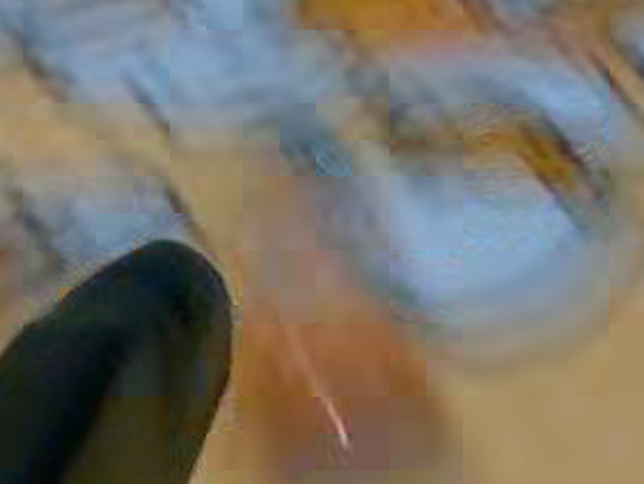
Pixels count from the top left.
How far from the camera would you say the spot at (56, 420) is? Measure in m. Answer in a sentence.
Measured from the camera, the spot at (56, 420) is 0.07 meters away.
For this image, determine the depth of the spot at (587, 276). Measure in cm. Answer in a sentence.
The distance between the lens and the spot at (587, 276) is 32 centimeters.
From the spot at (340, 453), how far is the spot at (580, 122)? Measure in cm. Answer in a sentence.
Measured point to point, the spot at (340, 453) and the spot at (580, 122) are 23 centimeters apart.
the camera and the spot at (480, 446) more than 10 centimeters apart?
yes
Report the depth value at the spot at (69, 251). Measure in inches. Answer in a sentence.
The range from the camera to the spot at (69, 251) is 13 inches.
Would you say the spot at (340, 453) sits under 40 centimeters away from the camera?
yes
